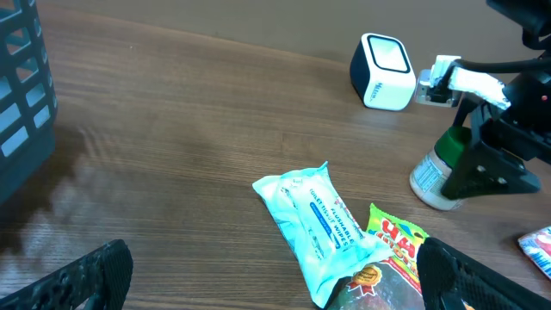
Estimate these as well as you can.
(1) L/R offset to the grey plastic basket located at (27,95) from the tips? Tell me briefly.
Solution: Maybe 0.194 m left.
(2) How far should the end effector advance along its axis to be level with the grey plastic basket located at (27,95)? Tell me briefly.
Solution: Approx. 0.144 m.
